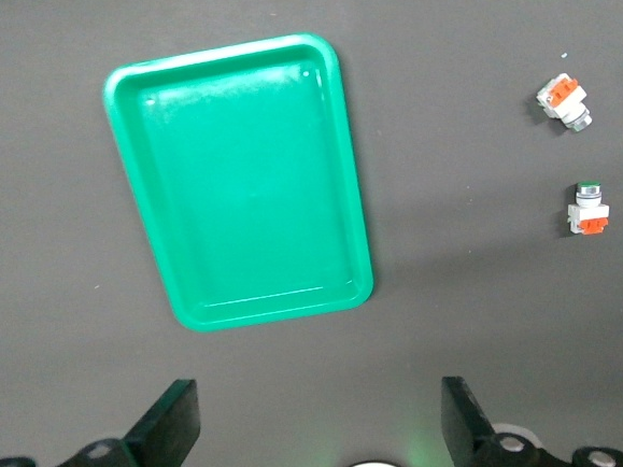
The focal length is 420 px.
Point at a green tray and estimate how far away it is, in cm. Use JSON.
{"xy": [238, 179], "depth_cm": 52.1}
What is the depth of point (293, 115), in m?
0.50
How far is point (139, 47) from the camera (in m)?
0.47
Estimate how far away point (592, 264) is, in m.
0.57
